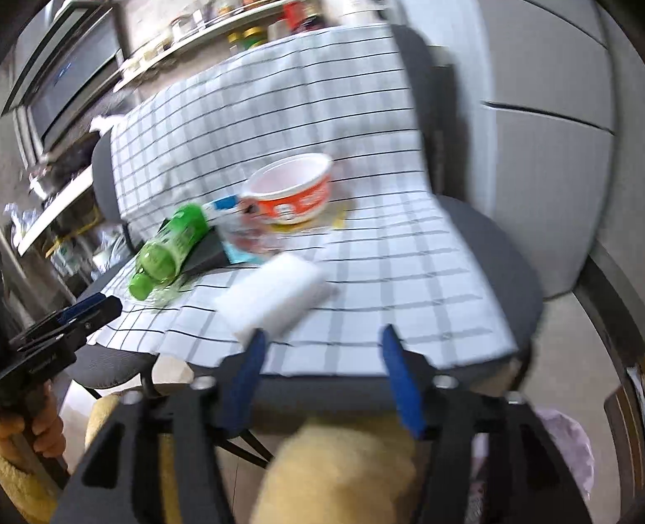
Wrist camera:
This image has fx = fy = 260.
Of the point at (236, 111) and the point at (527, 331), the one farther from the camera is the point at (236, 111).
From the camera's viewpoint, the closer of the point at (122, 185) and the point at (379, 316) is the point at (379, 316).
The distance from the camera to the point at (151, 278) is 282 millimetres.
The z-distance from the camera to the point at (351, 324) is 221 millimetres.
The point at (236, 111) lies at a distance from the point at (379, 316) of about 424 millimetres.
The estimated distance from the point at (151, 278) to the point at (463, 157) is 662 millimetres.
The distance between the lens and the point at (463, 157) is 512 millimetres.
